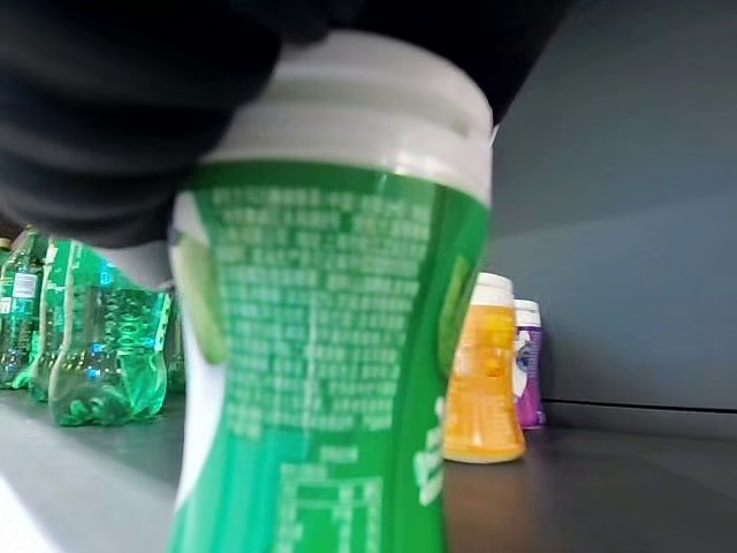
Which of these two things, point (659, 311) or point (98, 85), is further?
point (659, 311)

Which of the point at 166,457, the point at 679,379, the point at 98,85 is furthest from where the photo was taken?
the point at 679,379

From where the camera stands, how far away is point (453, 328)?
63mm

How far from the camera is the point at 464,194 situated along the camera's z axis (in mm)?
59

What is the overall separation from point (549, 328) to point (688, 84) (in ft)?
0.931

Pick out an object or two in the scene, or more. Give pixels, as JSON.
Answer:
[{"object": "orange cup", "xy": [478, 369]}, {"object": "green bottle", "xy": [328, 381]}]

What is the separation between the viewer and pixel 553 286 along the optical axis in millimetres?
419

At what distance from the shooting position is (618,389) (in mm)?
360

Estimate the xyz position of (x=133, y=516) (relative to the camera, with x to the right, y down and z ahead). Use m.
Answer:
(-0.067, 0.068, 0.112)

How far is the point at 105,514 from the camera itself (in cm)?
11.4

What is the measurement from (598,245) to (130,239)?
1.483 ft

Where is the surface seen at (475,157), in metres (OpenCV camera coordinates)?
(0.021, -0.024, 0.063)

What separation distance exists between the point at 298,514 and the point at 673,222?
45.5 centimetres

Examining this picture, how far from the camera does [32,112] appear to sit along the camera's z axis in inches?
2.12

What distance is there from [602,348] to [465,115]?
406mm

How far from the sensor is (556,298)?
413 mm

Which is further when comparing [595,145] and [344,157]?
[595,145]

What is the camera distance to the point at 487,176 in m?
0.075
